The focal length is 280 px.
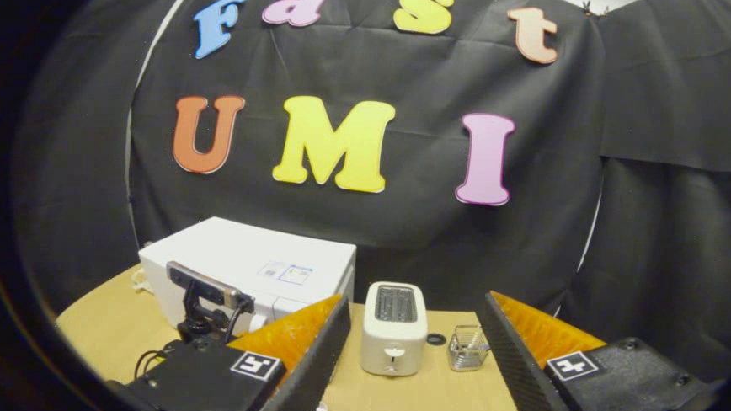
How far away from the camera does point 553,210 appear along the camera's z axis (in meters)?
0.73

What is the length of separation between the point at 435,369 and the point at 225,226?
654 millimetres

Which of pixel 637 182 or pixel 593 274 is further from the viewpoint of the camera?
pixel 593 274

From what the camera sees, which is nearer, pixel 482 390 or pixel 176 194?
pixel 482 390

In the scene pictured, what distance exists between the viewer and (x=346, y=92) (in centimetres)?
76.9

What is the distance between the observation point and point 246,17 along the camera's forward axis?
71.8 centimetres

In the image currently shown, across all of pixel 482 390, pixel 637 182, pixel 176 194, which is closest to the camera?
pixel 482 390

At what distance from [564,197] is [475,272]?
1.370 ft

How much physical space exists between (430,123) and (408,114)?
7.4 centimetres

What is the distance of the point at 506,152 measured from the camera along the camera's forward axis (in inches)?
28.56

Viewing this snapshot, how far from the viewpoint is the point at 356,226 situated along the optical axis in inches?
32.68

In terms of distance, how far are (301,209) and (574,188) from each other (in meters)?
0.90

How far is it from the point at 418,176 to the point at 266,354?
741 millimetres

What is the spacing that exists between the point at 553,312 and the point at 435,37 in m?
1.23

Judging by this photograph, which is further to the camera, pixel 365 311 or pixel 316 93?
pixel 316 93

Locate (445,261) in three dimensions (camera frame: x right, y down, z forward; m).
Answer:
(0.250, 0.204, 0.813)

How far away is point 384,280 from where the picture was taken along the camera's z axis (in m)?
0.85

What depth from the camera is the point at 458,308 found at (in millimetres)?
841

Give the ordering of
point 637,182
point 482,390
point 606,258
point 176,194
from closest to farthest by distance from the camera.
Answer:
1. point 482,390
2. point 637,182
3. point 606,258
4. point 176,194

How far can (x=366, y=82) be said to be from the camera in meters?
0.76

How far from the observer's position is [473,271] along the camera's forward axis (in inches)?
31.78

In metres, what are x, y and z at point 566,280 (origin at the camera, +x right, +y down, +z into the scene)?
(0.722, 0.332, 0.757)

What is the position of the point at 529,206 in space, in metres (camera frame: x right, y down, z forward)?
(0.517, 0.009, 0.746)
